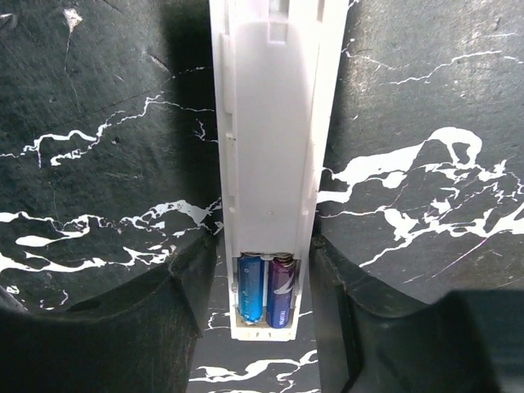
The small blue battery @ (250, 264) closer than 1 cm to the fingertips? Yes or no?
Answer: no
